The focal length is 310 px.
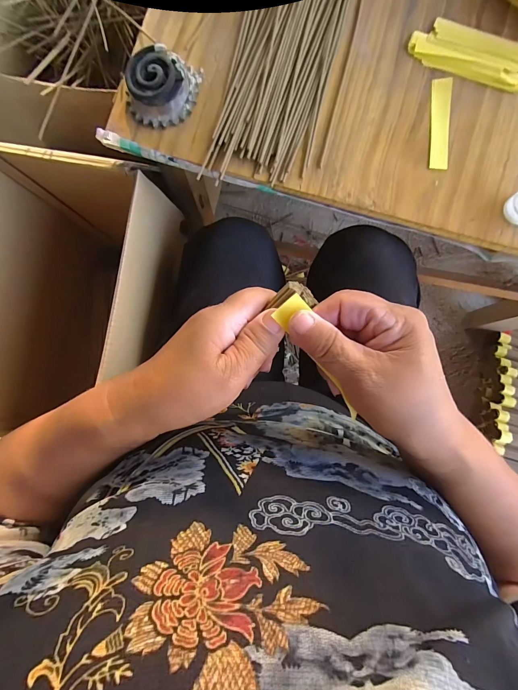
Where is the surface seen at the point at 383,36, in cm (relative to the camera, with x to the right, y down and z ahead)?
(15.3, -38.0, 37.9)

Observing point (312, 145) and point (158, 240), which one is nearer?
point (312, 145)

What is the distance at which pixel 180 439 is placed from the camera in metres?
0.21

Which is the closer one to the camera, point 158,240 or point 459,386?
point 158,240

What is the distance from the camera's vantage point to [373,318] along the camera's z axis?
173mm

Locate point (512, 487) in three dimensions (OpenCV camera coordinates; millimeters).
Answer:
(164, 92, 199)

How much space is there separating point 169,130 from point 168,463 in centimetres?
39.5

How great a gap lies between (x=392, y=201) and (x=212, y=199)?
56.3 cm

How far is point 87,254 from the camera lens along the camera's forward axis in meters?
0.69

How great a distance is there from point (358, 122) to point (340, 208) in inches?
4.17

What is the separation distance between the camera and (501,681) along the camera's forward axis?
0.11 m

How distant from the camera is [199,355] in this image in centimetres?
17.1

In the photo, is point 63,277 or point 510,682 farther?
point 63,277

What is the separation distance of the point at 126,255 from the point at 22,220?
32.3 centimetres

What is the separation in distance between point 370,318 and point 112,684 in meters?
0.18

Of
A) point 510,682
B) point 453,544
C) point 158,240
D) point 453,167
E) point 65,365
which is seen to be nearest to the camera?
point 510,682

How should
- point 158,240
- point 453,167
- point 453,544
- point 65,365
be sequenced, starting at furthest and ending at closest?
point 65,365 > point 158,240 > point 453,167 > point 453,544

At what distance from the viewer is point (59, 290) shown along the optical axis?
2.158 ft

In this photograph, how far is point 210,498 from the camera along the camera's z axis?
0.17 metres

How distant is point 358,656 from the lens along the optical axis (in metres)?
0.12

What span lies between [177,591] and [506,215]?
463mm

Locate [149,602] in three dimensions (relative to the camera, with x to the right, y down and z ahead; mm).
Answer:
(-44, 102, 122)

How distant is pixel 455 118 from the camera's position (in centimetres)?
36.8
